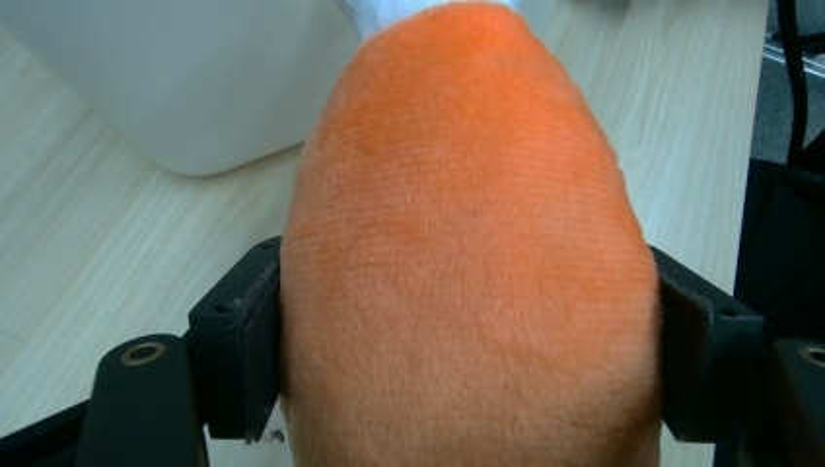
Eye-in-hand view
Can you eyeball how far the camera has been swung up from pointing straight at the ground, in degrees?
Roughly 20°
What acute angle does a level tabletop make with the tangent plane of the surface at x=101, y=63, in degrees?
Roughly 86°
